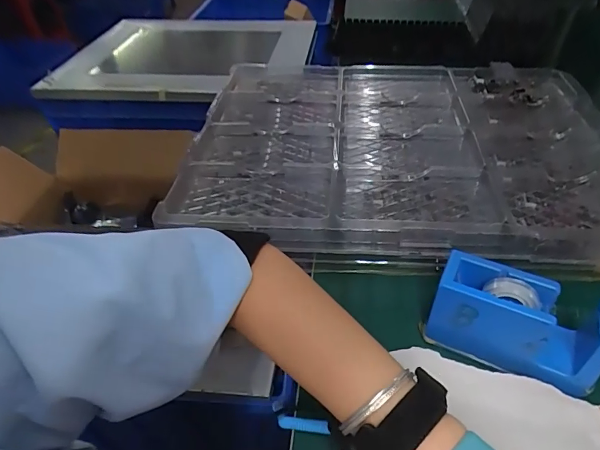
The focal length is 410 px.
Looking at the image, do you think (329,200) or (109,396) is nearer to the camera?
(109,396)

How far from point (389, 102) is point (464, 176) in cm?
20.8

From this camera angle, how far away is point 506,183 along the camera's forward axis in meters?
0.465

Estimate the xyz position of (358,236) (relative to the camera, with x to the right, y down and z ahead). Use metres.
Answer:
(0.059, 0.012, 0.410)

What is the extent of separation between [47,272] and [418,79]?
62.4 centimetres

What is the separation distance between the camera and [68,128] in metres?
0.865

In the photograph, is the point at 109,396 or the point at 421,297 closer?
the point at 109,396

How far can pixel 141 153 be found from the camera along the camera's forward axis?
0.853 metres

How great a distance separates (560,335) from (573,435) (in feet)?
0.246

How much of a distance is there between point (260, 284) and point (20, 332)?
0.128 metres

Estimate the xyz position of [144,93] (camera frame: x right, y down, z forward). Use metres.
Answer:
(-0.298, -0.253, 0.820)

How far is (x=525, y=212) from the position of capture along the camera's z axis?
1.433 feet

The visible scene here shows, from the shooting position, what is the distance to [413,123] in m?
0.589

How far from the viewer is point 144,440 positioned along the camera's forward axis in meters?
0.699

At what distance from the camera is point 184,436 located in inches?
27.75

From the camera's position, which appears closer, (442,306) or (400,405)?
(400,405)

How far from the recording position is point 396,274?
0.427 m

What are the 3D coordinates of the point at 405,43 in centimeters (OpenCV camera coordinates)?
(22.2, -38.3, 85.8)

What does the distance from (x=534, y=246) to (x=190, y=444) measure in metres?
0.615

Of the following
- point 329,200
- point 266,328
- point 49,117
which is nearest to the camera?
point 266,328

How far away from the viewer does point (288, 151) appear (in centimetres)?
54.9

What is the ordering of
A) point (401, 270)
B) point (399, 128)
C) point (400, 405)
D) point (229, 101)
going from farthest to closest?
point (229, 101) > point (399, 128) > point (401, 270) > point (400, 405)

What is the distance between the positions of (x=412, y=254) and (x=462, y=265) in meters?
0.077
